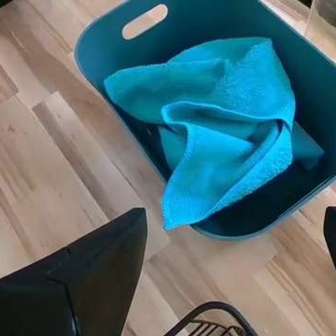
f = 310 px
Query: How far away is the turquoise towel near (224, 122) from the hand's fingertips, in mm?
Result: About 159 millimetres from the turquoise towel near (224, 122).
